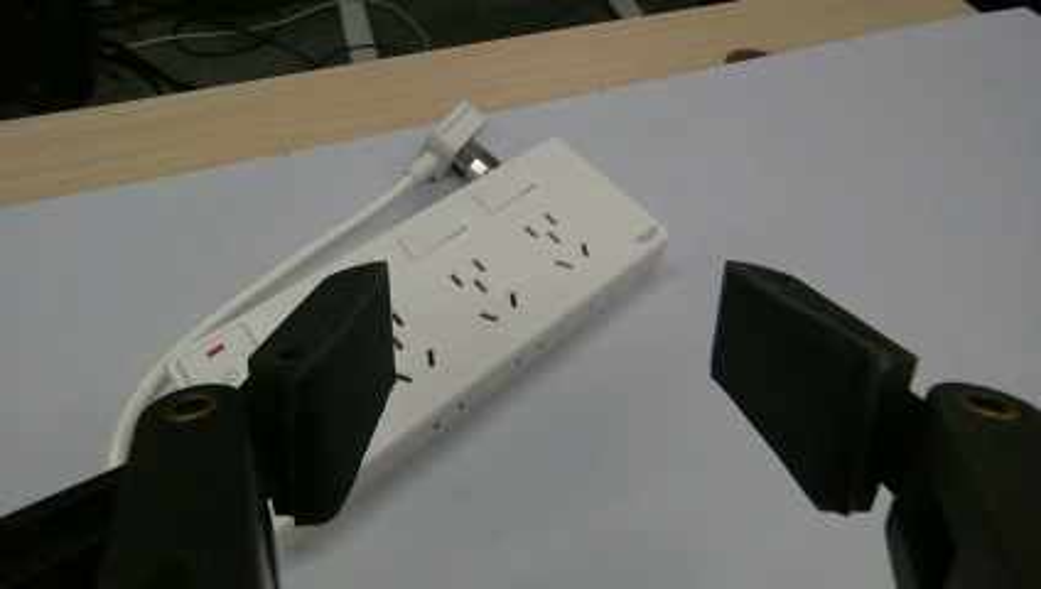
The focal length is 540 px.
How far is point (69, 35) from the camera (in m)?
1.15
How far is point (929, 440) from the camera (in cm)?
6.6
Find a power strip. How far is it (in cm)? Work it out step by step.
Pixel: (511, 258)
Opposite edges: (378, 239), (479, 402)
Apparent span = √((479 - 378)² + (402 - 239)²) = 192 px
True span ≈ 8.7 cm
Depth = focal length · true span / apparent span = 540 · 8.7 / 192 = 24.5 cm
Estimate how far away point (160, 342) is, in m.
0.24
